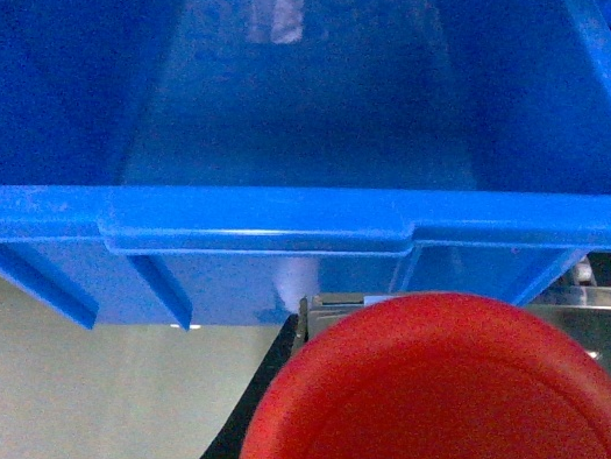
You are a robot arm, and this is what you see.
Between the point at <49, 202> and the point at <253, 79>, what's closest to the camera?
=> the point at <49, 202>
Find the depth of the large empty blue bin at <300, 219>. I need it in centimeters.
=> 18.3 centimetres
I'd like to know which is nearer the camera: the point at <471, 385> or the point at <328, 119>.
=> the point at <471, 385>
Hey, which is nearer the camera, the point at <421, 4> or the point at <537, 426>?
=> the point at <537, 426>
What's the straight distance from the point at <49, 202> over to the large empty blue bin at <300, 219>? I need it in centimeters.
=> 10.0 centimetres
